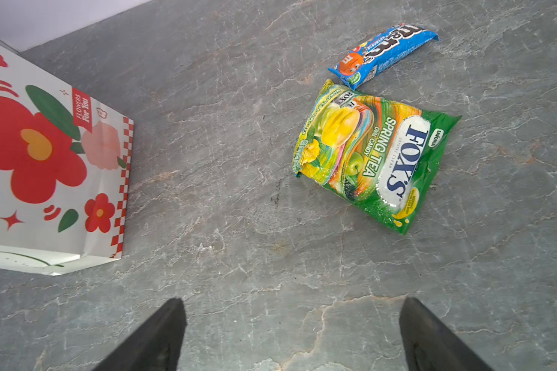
If you covered the half of the photo that doesn't show the blue packet at pixel (384, 49), which half would stay visible, right or left?
Right
Would the right arm have the shorter reach to the blue packet at pixel (384, 49), if arms stood at the photo's left and right edges?
Yes
Which of the blue packet at pixel (384, 49) or the green packet at pixel (371, 143) would a wiper moving downward from the image's top border reach sooner?
The blue packet
